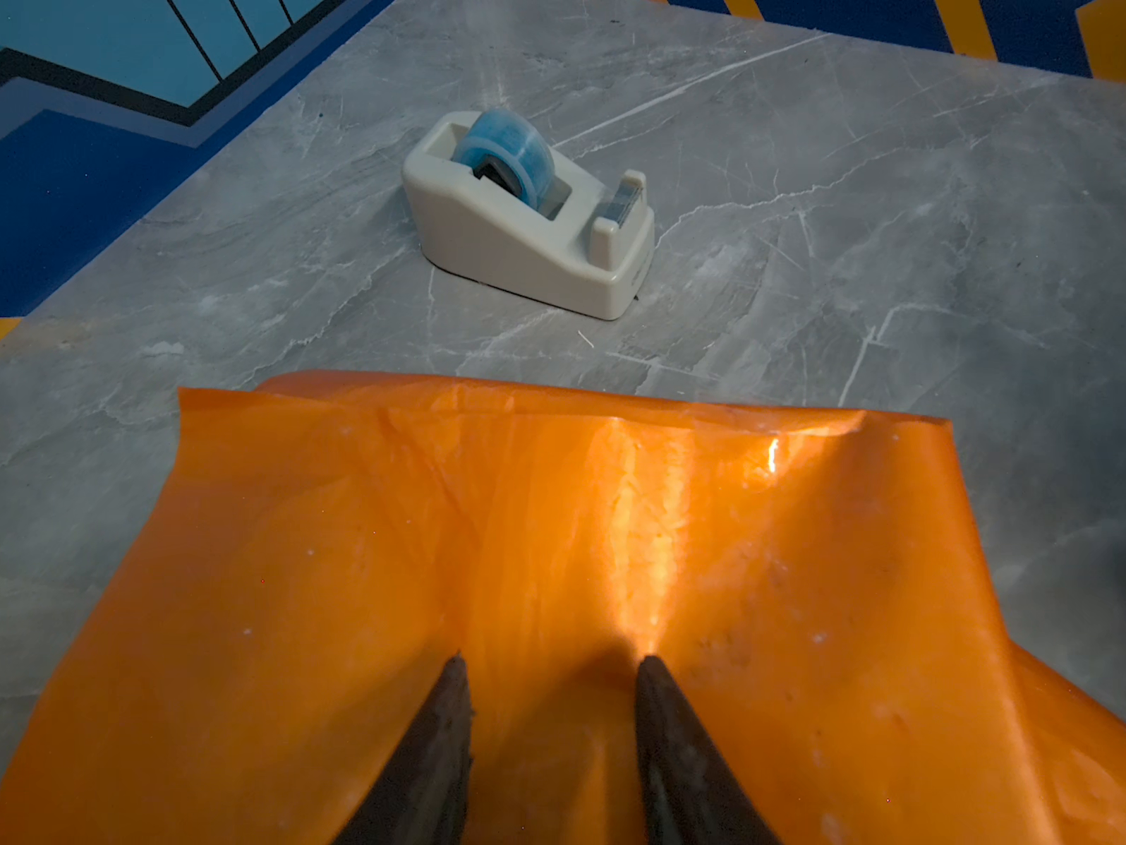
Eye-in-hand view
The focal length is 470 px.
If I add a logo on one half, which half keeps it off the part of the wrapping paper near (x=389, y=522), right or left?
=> Right.
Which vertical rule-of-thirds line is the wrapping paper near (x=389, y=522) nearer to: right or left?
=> Left.
